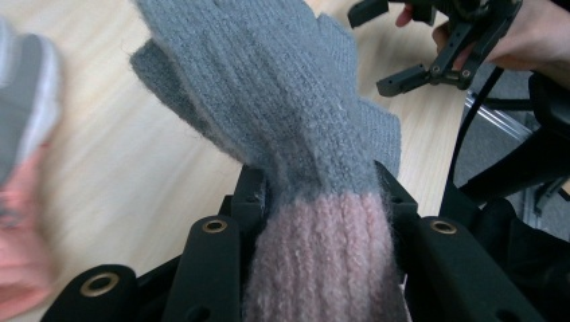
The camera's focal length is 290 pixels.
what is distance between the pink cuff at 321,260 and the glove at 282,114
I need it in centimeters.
3.9 cm
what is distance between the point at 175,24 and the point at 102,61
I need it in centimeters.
21.0 cm
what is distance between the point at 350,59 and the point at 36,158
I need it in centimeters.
20.3 cm
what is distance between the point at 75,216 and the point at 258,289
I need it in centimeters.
19.1 cm
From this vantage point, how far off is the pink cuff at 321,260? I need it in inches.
2.5 in
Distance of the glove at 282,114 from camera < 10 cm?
yes
